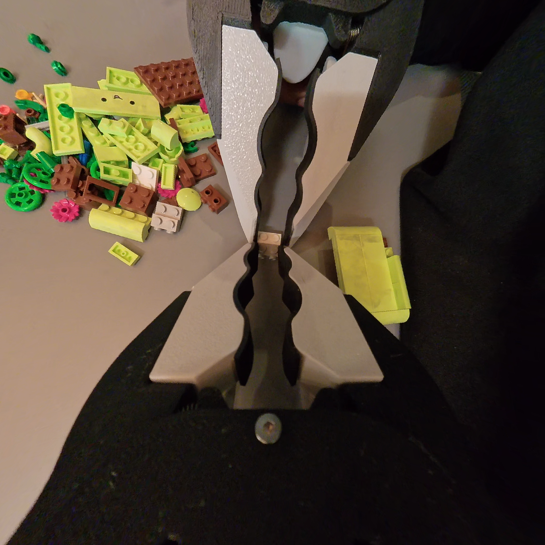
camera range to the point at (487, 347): 12.3 cm
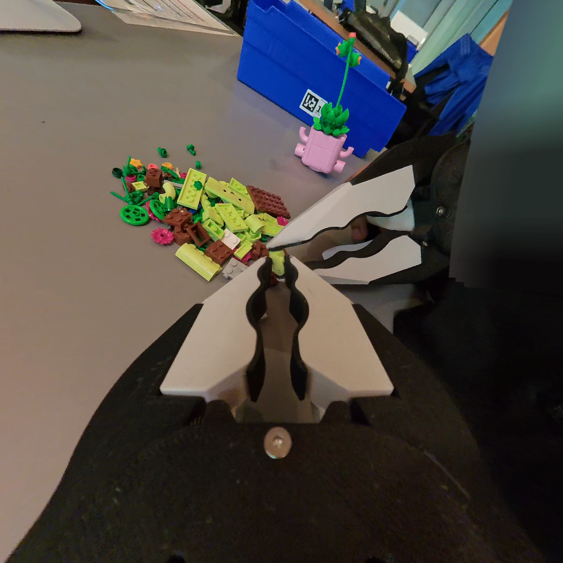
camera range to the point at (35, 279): 13.3 cm
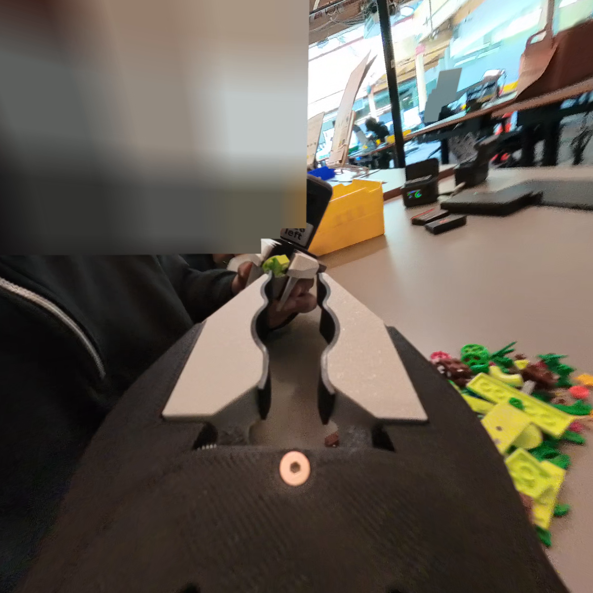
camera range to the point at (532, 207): 40.0 cm
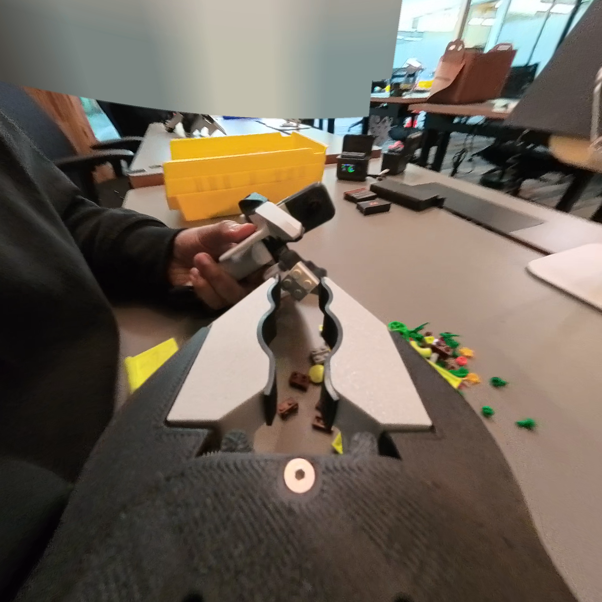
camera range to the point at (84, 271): 22.7 cm
